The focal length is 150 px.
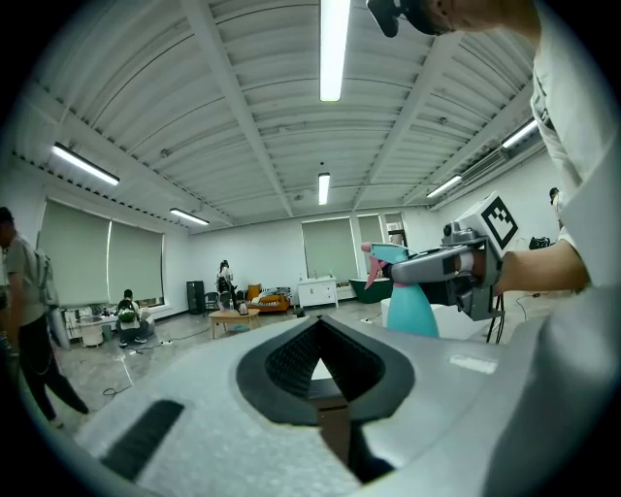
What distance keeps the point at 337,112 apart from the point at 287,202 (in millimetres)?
2341

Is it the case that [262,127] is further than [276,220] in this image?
No

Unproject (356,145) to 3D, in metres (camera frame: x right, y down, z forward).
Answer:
(0.678, -1.613, 2.001)

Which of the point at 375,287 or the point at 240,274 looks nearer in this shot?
the point at 375,287

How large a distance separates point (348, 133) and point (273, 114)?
3.507 feet

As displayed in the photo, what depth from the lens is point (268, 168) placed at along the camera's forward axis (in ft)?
6.834

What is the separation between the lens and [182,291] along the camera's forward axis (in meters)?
3.701

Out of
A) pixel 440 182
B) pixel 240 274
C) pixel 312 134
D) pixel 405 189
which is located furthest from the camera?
pixel 240 274

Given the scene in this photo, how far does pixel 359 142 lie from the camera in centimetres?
193.6

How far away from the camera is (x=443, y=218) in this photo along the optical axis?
166.70 inches

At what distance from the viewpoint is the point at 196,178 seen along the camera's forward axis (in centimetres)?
209.3

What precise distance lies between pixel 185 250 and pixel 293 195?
13.709 feet

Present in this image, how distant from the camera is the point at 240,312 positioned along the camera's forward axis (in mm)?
2289

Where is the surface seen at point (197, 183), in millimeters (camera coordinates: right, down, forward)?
(-2224, -1204, 2244)

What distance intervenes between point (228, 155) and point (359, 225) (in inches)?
154.41

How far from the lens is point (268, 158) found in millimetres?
2011

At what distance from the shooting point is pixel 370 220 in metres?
4.564
